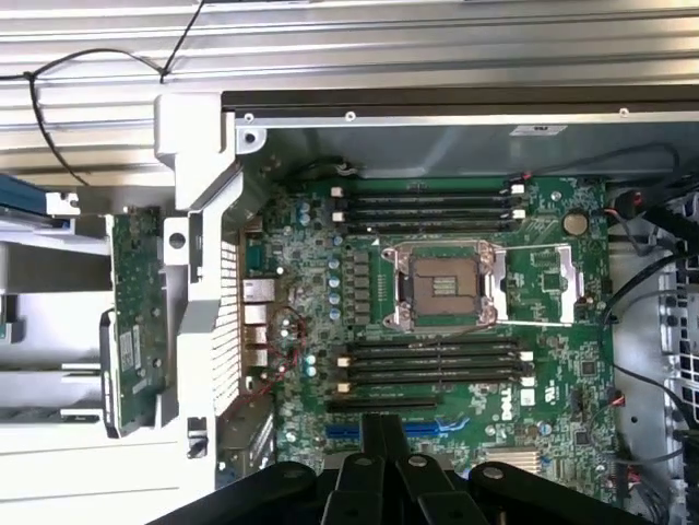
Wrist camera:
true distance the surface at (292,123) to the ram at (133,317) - 19 cm.
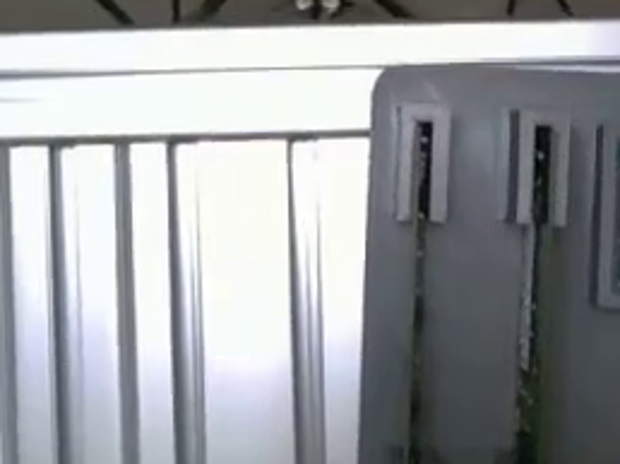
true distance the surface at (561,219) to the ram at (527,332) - 4 cm.
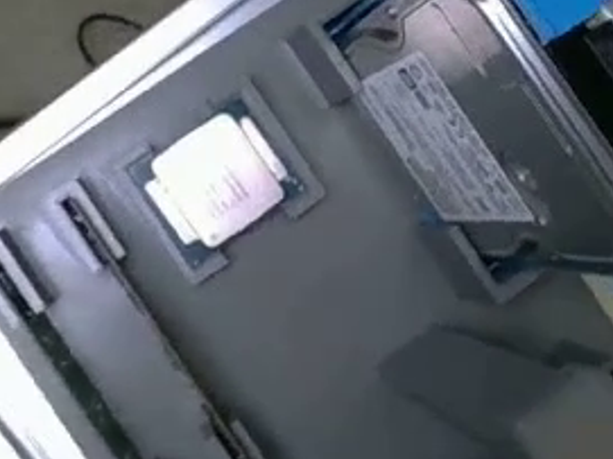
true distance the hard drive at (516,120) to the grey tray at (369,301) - 14 cm.
